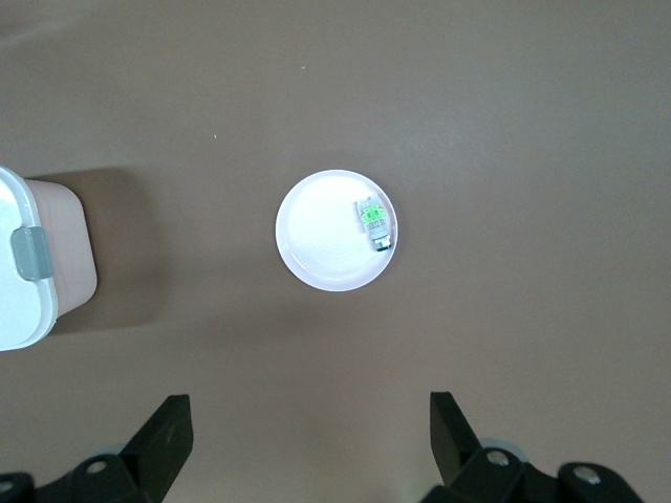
1. Please report the distance between the lens and the spot at (262, 262). Round it.
25 in or so.
2. Work out how far the spot at (612, 342) is from the camera's viewpoint. Round it.
25 in from the camera.
3. Does the spot at (360, 123) lie beyond 20 in of the camera?
yes
4. Give me the range from the camera to the spot at (154, 365). Round it.
It's 26 in away.
5. What is the true 3D distance from the spot at (340, 402) to the spot at (334, 191)? Round it.
My estimate is 14 in.
6. Let me know the depth of the spot at (647, 119). Round it.
Approximately 23 in.
7. What's the spatial distance between the spot at (154, 365) and the spot at (647, 119)? Round it.
About 34 in apart.
8. From the camera's point of view, is the spot at (340, 402) more than 40 in away?
no
